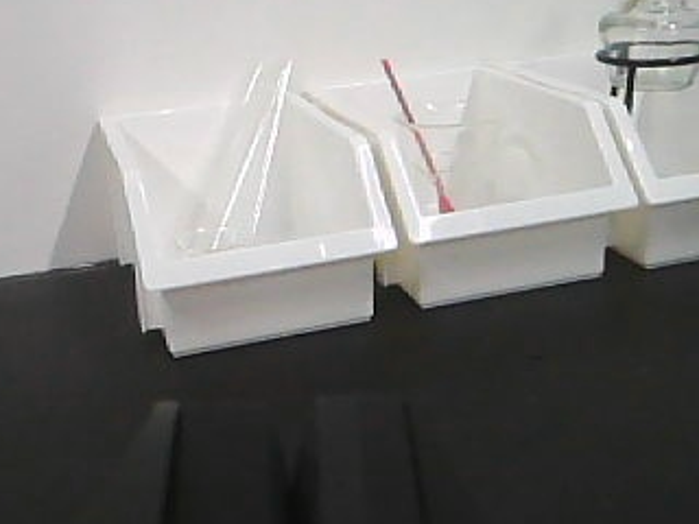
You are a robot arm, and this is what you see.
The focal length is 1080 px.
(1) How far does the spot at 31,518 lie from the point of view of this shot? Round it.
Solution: approx. 50 centimeters
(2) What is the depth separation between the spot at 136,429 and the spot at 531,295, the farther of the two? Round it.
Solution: approx. 13 centimeters
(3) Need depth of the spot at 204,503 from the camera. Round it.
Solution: approx. 10 centimeters
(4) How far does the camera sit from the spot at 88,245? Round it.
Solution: approx. 83 centimeters
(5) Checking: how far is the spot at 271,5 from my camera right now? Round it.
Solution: approx. 82 centimeters
